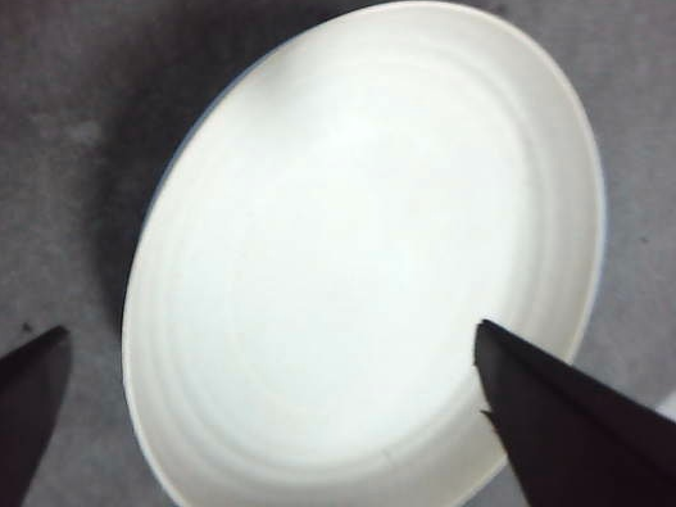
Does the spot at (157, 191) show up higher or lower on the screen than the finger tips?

In the photo, the spot at (157, 191) appears higher than the finger tips.

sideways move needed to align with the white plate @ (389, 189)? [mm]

About 44 mm right, I think.

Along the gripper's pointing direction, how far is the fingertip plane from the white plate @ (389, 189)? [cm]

Approx. 11.2 cm.

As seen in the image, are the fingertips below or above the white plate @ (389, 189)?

In the image, the fingertips are below the white plate @ (389, 189).

